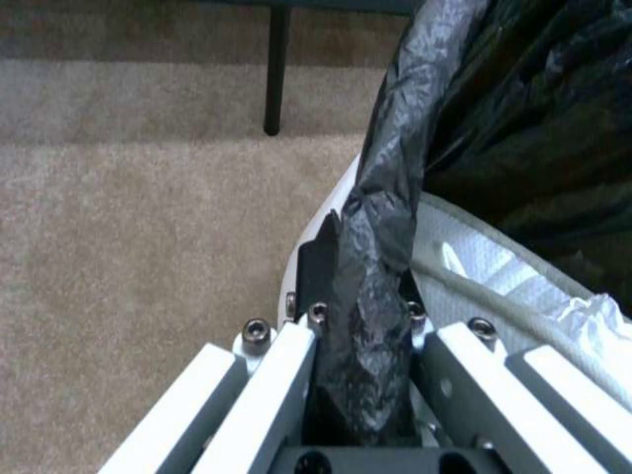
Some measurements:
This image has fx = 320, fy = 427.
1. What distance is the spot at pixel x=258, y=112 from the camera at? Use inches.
21.1 inches
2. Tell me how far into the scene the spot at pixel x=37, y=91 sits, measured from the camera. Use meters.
0.467 meters
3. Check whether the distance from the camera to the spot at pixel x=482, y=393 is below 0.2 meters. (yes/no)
yes
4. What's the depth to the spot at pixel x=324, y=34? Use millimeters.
638 millimeters
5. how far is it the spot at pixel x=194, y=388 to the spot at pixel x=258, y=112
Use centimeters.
49.8 centimeters
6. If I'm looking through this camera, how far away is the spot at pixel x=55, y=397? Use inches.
13.5 inches
